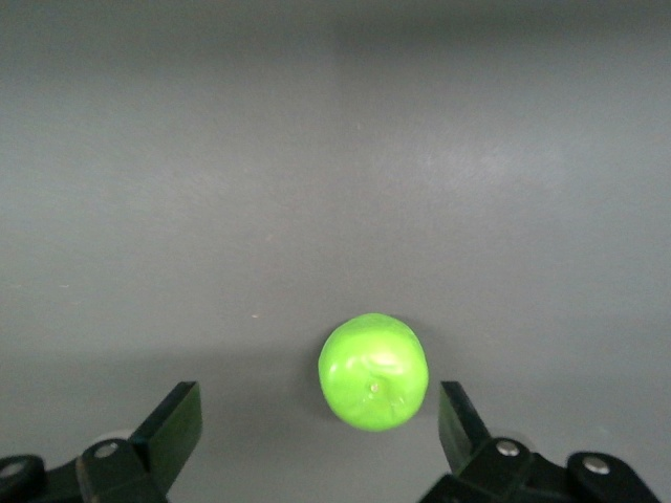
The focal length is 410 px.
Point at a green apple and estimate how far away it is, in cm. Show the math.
Pixel: (373, 371)
Endpoints: (355, 318), (391, 427)
Size in the image = √((391 − 355)² + (427 − 318)²) = 115 px
Actual size ≈ 7.3 cm
Depth = focal length × actual size / size in the image = 410 × 7.3 / 115 = 26.0 cm
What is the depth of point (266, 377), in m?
0.33
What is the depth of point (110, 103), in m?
0.34
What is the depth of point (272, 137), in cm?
32.9
